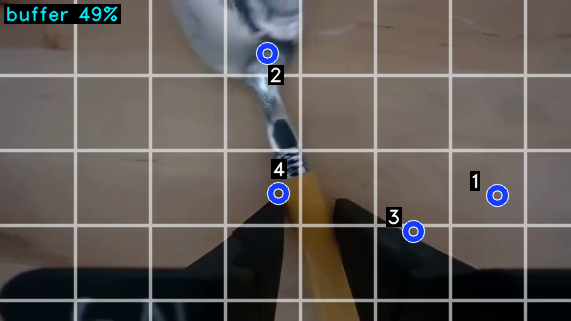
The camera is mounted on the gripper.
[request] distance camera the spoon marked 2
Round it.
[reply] 4 inches
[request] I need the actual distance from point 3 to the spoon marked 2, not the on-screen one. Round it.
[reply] 3 inches
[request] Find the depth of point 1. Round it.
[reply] 4 inches
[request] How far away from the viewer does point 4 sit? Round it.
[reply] 4 inches
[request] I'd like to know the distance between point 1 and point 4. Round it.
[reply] 3 inches
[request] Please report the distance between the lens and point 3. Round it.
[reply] 4 inches
